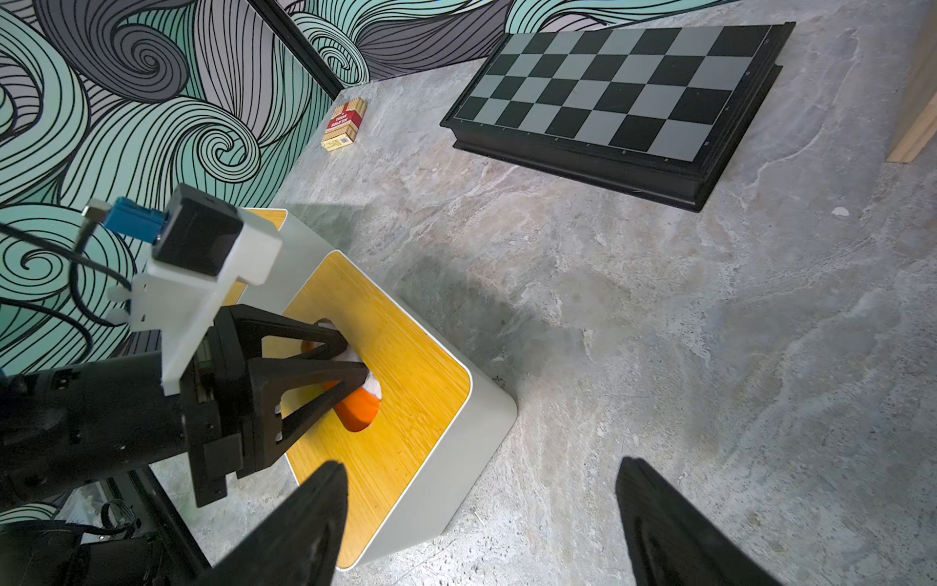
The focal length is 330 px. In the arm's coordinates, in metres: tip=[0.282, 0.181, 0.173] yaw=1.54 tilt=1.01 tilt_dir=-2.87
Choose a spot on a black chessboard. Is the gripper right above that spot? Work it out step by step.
Black chessboard: pixel (626, 111)
Spot straight below the gripper: (581, 476)
Gap right in the picture ≈ 0.083 m
Gap up in the picture ≈ 0.274 m
Picture right, in the arm's axes = (cos(yaw), sin(yaw)) = (cos(1.54), sin(1.54)) = (0.031, 1.000)
Picture up, in the arm's axes = (-sin(yaw), cos(yaw)) = (-1.000, 0.031)
Move = gap right × picture right + gap up × picture up = 0.083 × (0.031, 1.000) + 0.274 × (-1.000, 0.031) = (-0.271, 0.091) m
Goal = tip + move = (0.282, 0.181) + (-0.271, 0.091) = (0.011, 0.272) m
Distance to move = √((-0.271)² + 0.091²) = 0.286 m
Lined up (within 0.02 m)? 0.286 ≥ 0.02, so no
